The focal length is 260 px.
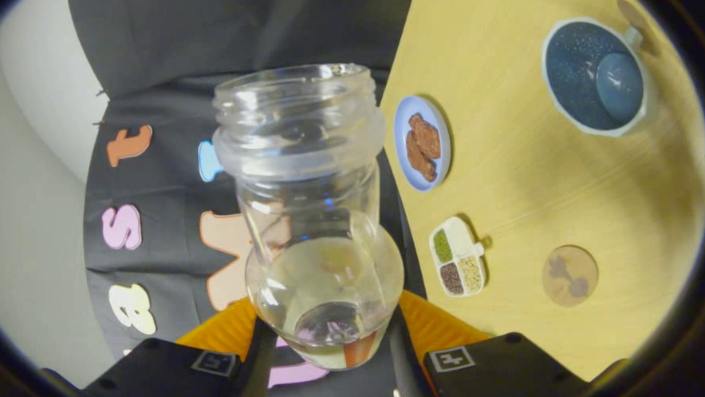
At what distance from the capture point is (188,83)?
2.409 feet

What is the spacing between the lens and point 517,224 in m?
0.29

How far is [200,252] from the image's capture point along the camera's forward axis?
65.8cm

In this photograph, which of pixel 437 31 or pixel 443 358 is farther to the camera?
pixel 437 31

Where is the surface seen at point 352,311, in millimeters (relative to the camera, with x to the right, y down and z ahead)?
(1, 51, 94)

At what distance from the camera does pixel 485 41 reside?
260 mm

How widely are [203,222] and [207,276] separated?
185 millimetres

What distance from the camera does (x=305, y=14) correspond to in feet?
1.91

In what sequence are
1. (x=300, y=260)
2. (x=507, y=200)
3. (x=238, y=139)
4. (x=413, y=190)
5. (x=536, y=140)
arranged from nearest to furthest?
(x=238, y=139), (x=300, y=260), (x=536, y=140), (x=507, y=200), (x=413, y=190)

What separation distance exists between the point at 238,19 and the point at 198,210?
684mm

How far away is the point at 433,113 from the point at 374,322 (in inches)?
15.30

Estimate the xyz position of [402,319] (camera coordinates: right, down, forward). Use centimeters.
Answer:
(2.4, 6.5, 10.8)

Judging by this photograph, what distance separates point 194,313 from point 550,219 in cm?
86.6

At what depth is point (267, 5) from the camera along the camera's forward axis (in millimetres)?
520

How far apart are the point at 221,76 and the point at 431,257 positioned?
3.060 feet

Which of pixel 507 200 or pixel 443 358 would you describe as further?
pixel 507 200

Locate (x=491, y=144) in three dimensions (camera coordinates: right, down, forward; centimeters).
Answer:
(19.1, -8.2, 31.5)

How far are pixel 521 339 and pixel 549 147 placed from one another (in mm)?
247

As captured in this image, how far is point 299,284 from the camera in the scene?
0.293 ft

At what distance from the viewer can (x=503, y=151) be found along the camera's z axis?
0.29m

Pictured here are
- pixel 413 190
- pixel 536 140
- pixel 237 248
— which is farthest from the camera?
pixel 237 248

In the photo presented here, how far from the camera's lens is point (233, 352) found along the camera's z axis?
0.235 feet

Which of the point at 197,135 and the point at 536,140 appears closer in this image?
the point at 536,140
